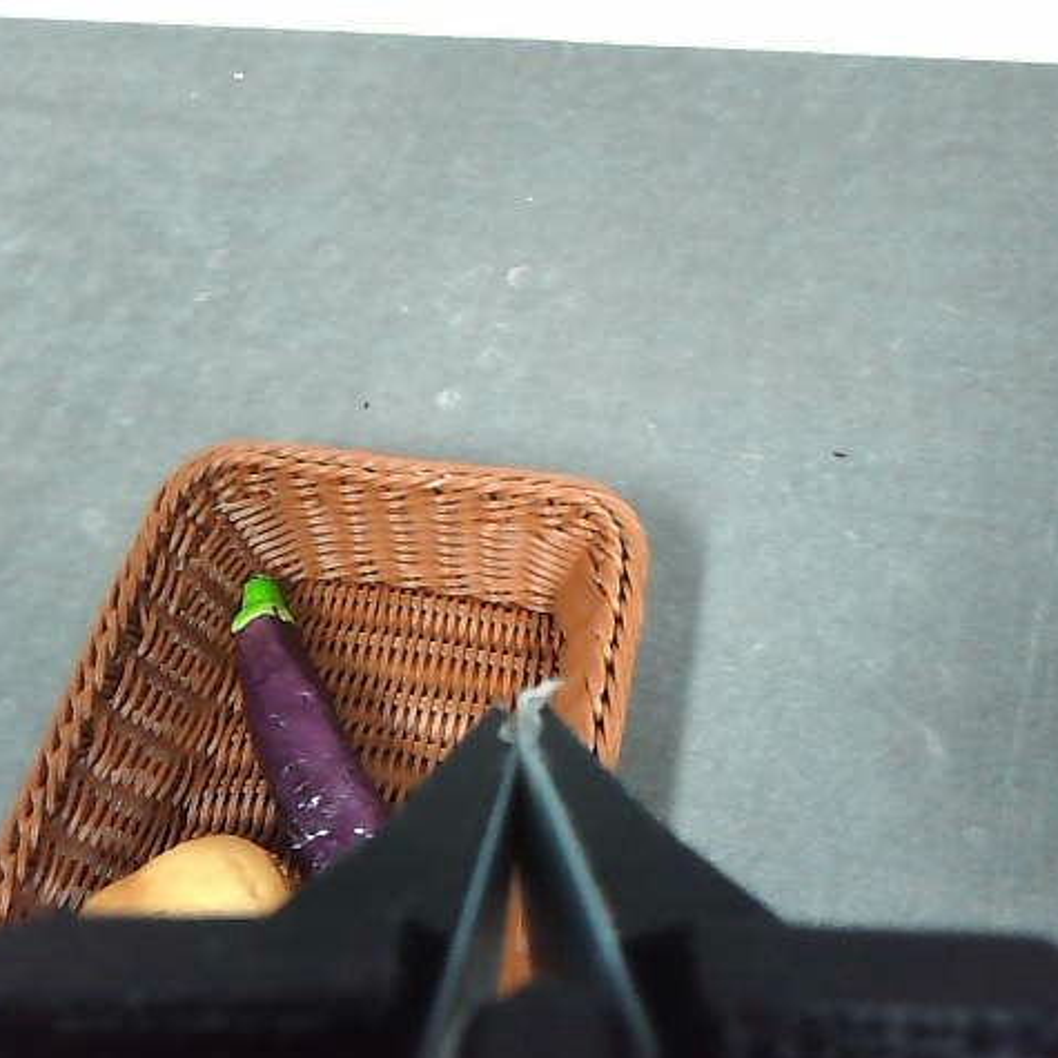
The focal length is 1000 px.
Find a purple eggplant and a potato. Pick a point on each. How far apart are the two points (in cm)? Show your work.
Purple eggplant: pixel (324, 791), depth ≈ 34.0 cm
Potato: pixel (214, 874), depth ≈ 31.2 cm
Difference in the image plane ≈ 3.3 cm
Depth difference = 34.0 - 31.2 = 2.8 cm
Straight-line distance = sqrt(difference in the image plane^2 + depth difference^2) = sqrt(3.3^2 + 2.8^2) = 4.3 cm
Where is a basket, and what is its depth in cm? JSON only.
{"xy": [448, 584], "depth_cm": 41.5}
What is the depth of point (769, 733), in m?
0.391
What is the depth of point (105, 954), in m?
0.054
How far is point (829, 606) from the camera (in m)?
0.415
